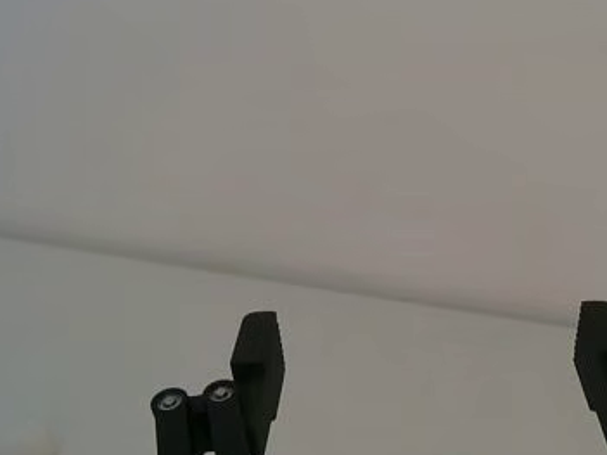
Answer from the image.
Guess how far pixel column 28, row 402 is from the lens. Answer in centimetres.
In camera coordinates, pixel column 28, row 402 has a depth of 33.9 centimetres.
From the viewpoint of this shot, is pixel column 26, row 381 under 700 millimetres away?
Yep
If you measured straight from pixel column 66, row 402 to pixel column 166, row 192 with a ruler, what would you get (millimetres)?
The distance from pixel column 66, row 402 to pixel column 166, row 192 is 174 millimetres.
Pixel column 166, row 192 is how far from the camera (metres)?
Pixel column 166, row 192 has a depth from the camera of 0.474 metres.
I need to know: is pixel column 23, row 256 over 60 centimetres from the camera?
Nope
